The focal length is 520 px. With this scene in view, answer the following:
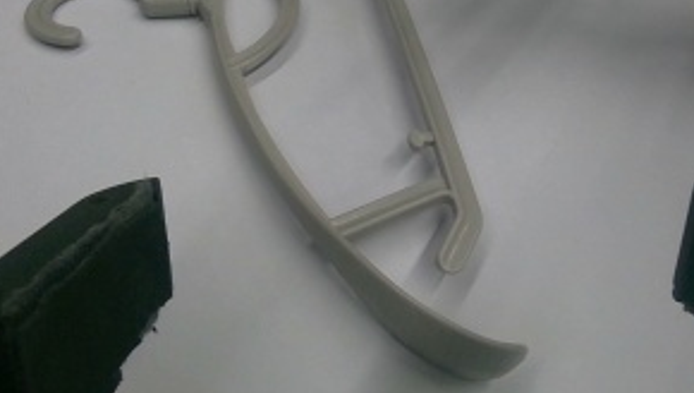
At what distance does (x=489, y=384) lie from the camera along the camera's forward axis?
17.0 cm

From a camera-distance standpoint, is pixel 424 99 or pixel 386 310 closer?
pixel 386 310

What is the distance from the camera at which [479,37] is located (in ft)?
0.944

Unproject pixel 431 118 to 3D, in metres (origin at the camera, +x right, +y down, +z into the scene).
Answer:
(0.040, -0.037, 0.243)

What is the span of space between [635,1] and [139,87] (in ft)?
1.012

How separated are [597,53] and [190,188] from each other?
0.233m

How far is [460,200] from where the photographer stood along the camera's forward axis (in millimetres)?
213

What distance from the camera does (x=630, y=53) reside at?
28.8 cm

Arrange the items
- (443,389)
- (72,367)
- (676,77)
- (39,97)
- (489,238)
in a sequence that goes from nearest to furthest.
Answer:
1. (72,367)
2. (443,389)
3. (489,238)
4. (39,97)
5. (676,77)

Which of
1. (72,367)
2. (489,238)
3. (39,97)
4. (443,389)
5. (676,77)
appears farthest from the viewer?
(676,77)

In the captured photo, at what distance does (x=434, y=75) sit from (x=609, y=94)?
0.093 meters

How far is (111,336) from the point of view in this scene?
73 millimetres

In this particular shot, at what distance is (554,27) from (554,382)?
0.213m

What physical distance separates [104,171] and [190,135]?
3.7cm

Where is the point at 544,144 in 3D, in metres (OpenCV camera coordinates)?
(0.093, -0.024, 0.239)

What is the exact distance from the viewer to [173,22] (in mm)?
275

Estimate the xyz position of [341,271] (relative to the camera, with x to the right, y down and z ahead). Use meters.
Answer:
(-0.002, 0.027, 0.191)

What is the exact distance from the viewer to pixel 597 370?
0.573 ft

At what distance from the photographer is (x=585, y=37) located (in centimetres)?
29.5

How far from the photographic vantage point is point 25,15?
0.266 m

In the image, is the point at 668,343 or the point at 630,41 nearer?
the point at 668,343

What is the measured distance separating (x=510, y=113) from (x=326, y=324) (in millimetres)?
140
